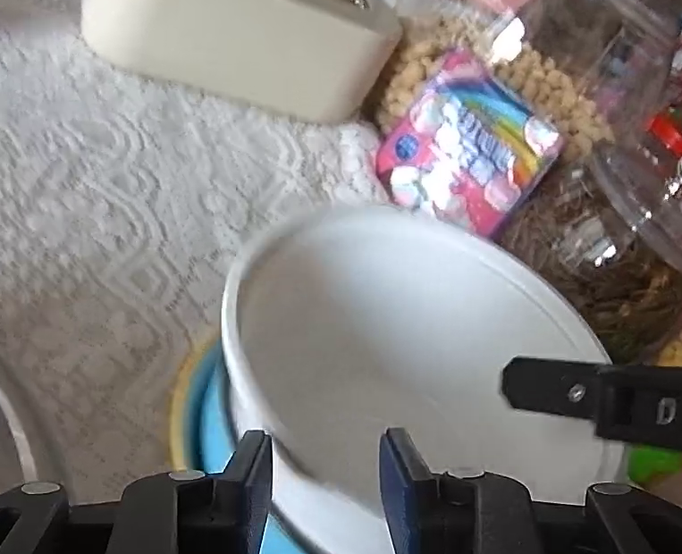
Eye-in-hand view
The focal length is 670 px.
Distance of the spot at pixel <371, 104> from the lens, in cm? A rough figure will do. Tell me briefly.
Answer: That's 59 cm.
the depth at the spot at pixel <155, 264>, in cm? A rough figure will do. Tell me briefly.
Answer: Somewhere near 37 cm.
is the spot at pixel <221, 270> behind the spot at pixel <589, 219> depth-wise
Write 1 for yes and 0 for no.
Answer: 0
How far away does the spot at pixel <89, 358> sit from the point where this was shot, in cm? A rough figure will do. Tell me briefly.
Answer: The spot at pixel <89, 358> sits about 30 cm away.
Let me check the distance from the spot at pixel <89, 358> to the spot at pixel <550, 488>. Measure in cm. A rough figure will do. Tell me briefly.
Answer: Roughly 22 cm in a straight line.
